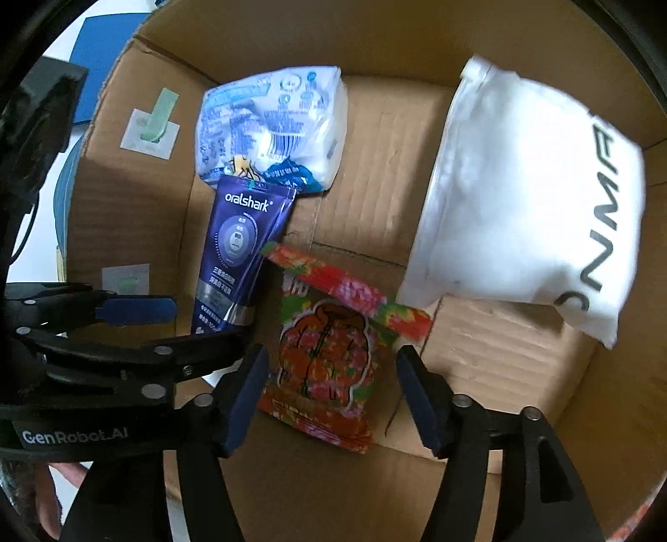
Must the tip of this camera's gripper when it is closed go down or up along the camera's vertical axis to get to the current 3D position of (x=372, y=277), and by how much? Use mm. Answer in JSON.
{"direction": "up", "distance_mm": 40}

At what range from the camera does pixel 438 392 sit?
0.267 ft

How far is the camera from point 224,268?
143mm

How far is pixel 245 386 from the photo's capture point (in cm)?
8.5

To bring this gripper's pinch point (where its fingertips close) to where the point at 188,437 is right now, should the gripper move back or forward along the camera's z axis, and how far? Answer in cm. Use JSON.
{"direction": "back", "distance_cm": 7.1}

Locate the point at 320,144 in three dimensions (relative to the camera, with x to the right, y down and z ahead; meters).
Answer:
(-0.005, -0.070, 0.116)

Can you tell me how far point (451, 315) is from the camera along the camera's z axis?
0.126m

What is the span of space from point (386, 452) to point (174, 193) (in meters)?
0.252

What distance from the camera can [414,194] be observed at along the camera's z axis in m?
0.127

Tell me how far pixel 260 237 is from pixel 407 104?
118 millimetres

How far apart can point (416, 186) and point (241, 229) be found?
0.327 feet

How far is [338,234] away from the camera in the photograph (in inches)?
5.65

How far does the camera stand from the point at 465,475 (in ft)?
0.150

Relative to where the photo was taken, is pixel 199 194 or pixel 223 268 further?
pixel 199 194

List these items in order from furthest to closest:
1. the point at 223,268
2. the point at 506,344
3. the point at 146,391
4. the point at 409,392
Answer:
the point at 223,268 > the point at 506,344 > the point at 409,392 > the point at 146,391

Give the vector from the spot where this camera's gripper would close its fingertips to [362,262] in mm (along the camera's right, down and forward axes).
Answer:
(16, -48, 10)

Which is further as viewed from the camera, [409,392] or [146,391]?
[409,392]

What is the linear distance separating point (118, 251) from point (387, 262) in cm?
19.0

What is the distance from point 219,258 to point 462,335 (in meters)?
0.146

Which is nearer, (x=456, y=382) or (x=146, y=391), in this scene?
(x=146, y=391)

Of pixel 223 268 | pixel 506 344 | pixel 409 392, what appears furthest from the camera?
pixel 223 268

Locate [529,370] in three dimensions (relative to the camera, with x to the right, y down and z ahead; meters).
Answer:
(0.116, 0.051, 0.110)

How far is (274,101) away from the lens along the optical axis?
0.368 feet

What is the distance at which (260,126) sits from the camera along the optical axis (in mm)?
120

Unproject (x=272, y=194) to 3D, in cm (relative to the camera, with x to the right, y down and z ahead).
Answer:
(-3.1, -4.8, 13.0)

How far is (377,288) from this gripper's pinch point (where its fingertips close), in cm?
4.2
